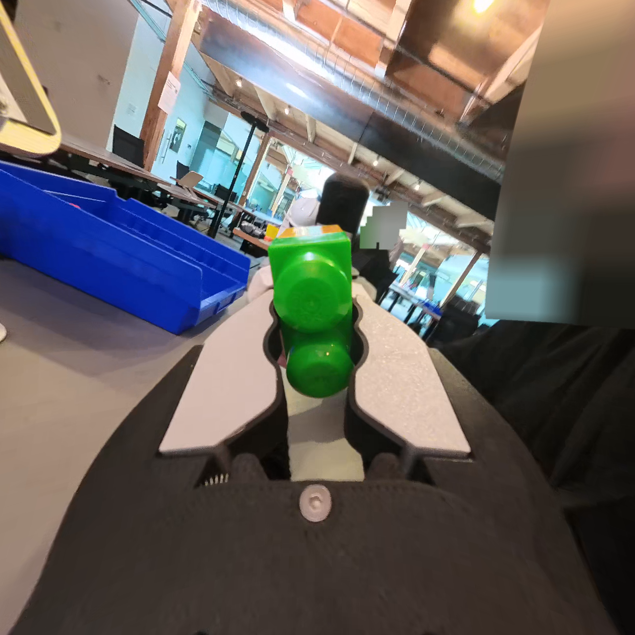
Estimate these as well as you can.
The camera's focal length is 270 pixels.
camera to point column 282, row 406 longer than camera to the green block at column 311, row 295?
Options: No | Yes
No
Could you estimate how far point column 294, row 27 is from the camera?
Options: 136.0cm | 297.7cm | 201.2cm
297.7cm
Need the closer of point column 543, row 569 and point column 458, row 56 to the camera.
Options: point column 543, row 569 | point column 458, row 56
point column 543, row 569
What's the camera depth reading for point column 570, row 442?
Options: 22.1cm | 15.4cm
22.1cm
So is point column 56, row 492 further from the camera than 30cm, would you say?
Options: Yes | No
No
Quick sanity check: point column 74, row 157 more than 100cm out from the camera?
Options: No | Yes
Yes
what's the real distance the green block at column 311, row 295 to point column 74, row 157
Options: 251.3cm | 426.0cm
251.3cm
